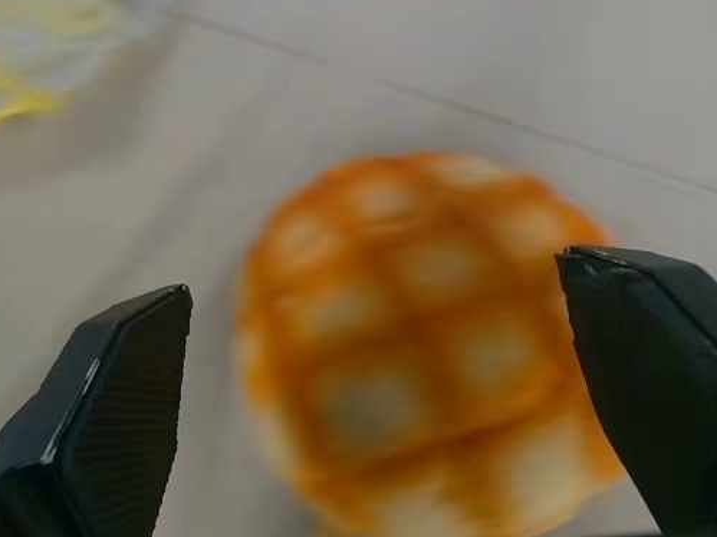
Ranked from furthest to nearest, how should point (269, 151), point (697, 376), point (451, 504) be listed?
point (269, 151), point (451, 504), point (697, 376)

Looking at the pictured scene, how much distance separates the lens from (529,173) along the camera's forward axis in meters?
0.145

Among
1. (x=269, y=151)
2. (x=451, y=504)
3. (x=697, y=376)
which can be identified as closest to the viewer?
(x=697, y=376)

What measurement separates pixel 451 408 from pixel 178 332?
0.048 m

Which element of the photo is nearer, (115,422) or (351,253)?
(115,422)

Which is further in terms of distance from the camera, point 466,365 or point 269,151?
point 269,151

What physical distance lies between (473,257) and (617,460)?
0.042 metres

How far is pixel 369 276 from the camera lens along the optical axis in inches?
4.15

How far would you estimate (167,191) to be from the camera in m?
0.145

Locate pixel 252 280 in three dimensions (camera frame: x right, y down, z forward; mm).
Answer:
(-22, 2, 115)

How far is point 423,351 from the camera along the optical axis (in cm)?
10.0

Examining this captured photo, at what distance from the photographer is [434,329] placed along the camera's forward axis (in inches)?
3.98

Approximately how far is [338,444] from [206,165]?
8.5cm

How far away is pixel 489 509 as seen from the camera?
9.5 centimetres

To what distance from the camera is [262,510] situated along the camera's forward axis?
0.111 meters

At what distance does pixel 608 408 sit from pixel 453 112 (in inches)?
3.58

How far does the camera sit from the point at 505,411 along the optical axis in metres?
0.097

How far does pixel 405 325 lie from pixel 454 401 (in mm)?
15

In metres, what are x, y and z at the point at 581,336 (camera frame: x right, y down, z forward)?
(0.037, 0.011, 0.097)

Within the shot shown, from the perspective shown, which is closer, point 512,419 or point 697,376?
point 697,376

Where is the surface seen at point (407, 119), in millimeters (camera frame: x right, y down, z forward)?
(13, -41, 154)

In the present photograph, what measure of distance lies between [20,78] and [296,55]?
0.274 feet

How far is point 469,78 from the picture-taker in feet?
0.526
